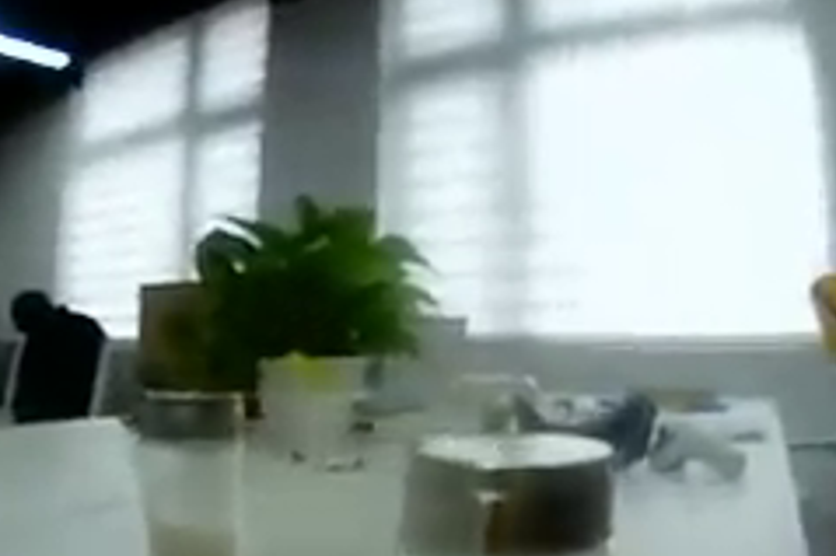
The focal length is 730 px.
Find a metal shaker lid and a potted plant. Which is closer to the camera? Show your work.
Metal shaker lid: at (508, 498), depth ~ 16.4 cm
Potted plant: at (316, 295), depth ~ 106.2 cm
Compare the depths: 16.4 < 106.2
Closer to the camera: metal shaker lid
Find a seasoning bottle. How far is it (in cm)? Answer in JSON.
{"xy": [190, 428], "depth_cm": 36.2}
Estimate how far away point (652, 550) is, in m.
0.498
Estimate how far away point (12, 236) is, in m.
4.490
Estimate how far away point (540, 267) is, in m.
2.601
